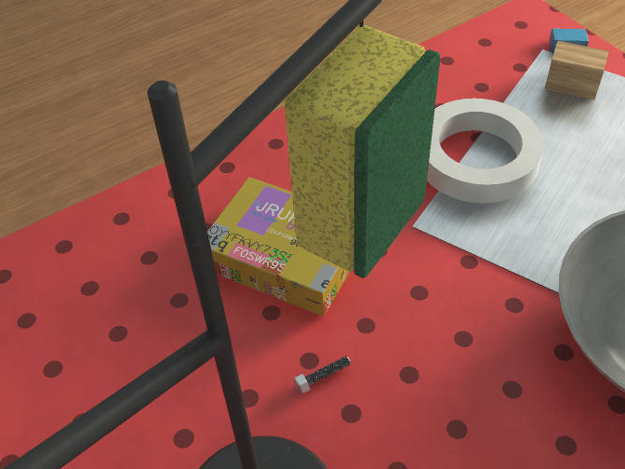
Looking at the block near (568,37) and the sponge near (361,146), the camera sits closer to the sponge.
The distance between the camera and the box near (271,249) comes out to 616 mm.
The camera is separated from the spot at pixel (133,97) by 1844 mm.
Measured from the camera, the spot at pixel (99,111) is 1816 mm away.
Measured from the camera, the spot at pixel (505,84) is 787 mm away.
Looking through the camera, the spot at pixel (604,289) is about 605 mm away.
